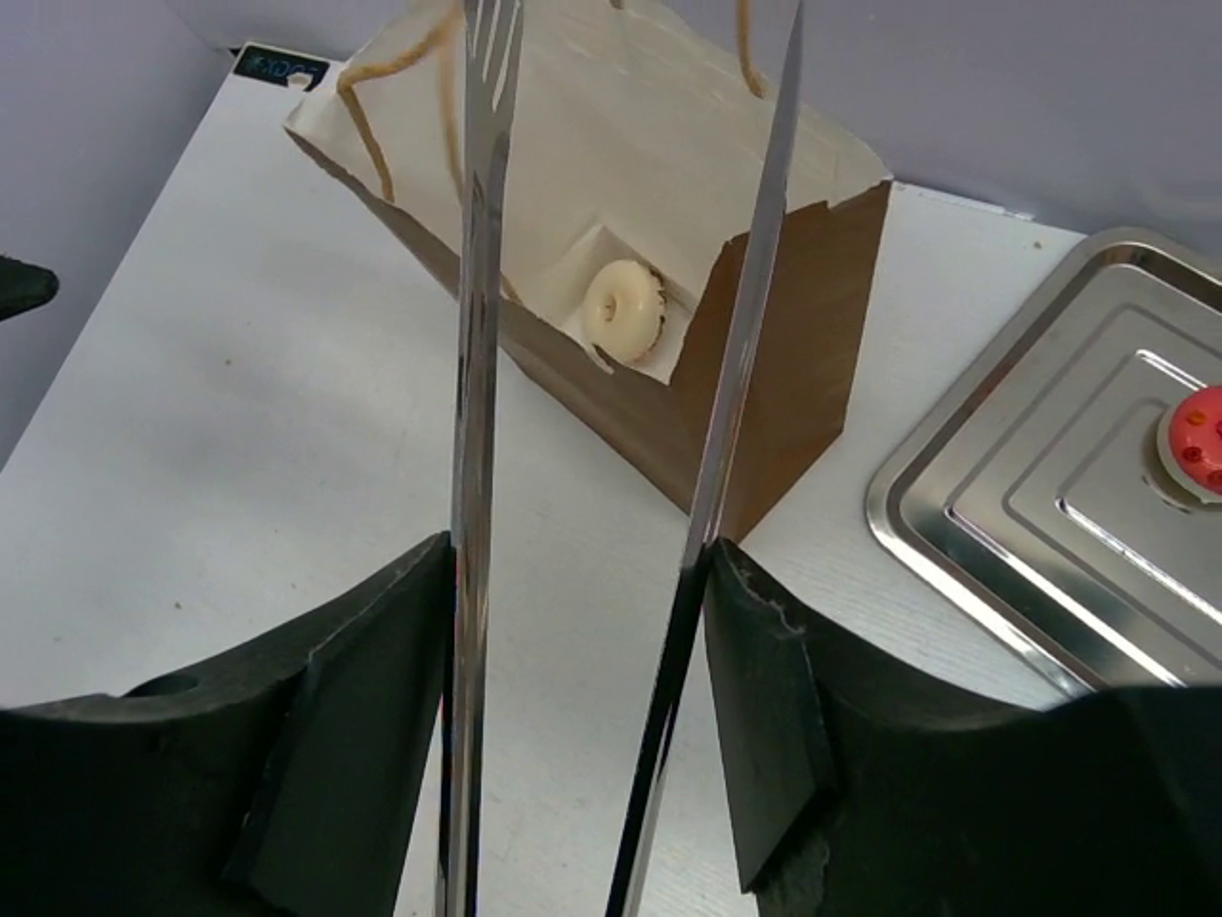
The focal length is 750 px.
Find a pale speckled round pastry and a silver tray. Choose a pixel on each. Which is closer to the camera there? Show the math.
Pale speckled round pastry: pixel (625, 304), depth ≈ 25.2 cm
Silver tray: pixel (1028, 497), depth ≈ 44.9 cm
Comparison: 25.2 < 44.9
Answer: pale speckled round pastry
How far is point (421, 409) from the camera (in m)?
0.576
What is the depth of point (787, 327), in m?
0.295
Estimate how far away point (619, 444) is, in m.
0.471
